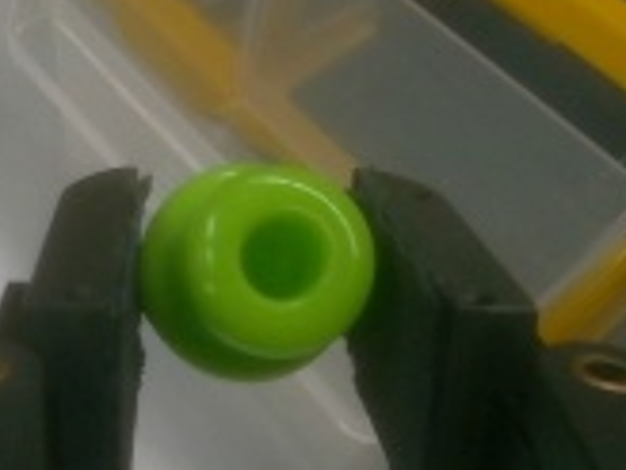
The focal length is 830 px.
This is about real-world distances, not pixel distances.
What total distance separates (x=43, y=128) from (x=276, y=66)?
0.286ft

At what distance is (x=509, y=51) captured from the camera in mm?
203

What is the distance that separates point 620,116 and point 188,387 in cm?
13.0

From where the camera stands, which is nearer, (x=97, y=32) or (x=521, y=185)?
(x=97, y=32)

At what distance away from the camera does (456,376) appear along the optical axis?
72mm

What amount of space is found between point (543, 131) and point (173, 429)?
12.2 centimetres

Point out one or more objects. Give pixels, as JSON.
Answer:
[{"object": "green ring", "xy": [261, 273]}]

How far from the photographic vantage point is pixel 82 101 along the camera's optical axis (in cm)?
16.6

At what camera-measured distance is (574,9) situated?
180 millimetres

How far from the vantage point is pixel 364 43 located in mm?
216

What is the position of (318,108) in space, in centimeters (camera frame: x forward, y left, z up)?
(24.4, -0.1, 3.7)

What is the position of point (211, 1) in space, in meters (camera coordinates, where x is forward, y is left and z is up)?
(0.220, 0.028, 0.063)

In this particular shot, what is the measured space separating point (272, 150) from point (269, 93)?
2.3cm

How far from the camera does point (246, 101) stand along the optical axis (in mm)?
265

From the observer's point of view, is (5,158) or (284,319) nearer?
(284,319)

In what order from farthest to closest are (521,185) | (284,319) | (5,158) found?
(5,158) > (521,185) > (284,319)

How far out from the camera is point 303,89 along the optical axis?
9.61 inches

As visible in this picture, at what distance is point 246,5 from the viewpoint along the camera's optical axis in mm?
232
